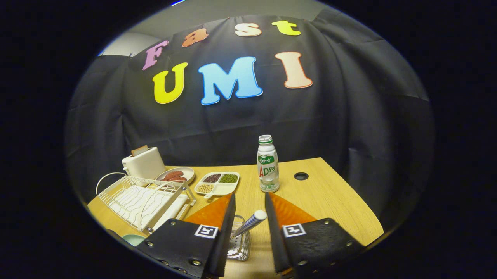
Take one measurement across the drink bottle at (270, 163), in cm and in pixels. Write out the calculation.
Real size ~ 5.9 cm
Edges: (257, 164), (278, 163)
Size in the image = sqrt((278 - 257)**2 + (164 - 163)**2) = 21 px
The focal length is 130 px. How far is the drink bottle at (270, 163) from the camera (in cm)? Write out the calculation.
Distance from the camera = focal length * real size / size in the image = 130 * 5.9 / 21 = 36.5 cm
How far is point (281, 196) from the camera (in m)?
0.351
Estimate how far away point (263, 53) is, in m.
0.570
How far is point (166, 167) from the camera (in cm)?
65.5
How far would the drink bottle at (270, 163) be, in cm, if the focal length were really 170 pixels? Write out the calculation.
Distance from the camera = focal length * real size / size in the image = 170 * 5.9 / 21 = 47.8 cm
